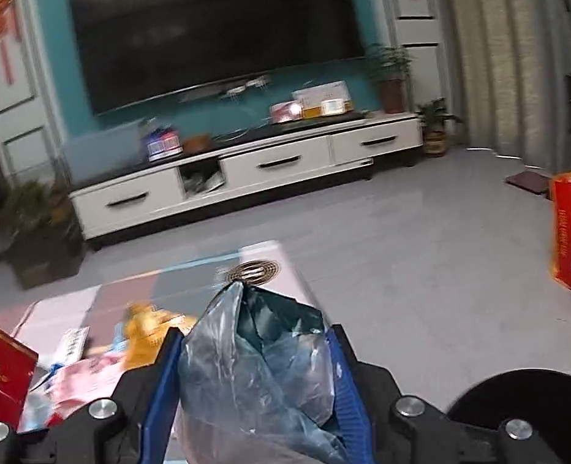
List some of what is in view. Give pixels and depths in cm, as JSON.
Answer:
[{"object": "big dark wall-mounted TV", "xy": [212, 16], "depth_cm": 190.6}, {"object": "teal accent wall", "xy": [49, 26], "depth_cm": 169.3}]

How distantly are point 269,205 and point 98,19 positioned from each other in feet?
4.937

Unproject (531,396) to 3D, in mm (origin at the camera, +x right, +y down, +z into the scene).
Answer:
(265, 170, 311)

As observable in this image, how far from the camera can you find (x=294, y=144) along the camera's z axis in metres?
2.045

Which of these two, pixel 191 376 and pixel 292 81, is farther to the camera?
pixel 292 81

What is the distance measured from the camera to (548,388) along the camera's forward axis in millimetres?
299

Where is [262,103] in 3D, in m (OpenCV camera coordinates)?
(-0.131, -0.776, 2.190)

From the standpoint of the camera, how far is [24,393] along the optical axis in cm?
14.2

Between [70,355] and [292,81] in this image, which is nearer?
[70,355]

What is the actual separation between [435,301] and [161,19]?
198.8 cm

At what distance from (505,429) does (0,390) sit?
0.200 meters

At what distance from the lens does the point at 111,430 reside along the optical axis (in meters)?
0.065

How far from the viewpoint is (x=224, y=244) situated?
1780 mm

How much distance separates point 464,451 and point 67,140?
242.6 centimetres

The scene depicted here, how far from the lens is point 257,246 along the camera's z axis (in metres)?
0.699

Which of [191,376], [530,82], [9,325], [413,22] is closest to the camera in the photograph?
[191,376]

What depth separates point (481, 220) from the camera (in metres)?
1.532

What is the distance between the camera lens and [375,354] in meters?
0.958
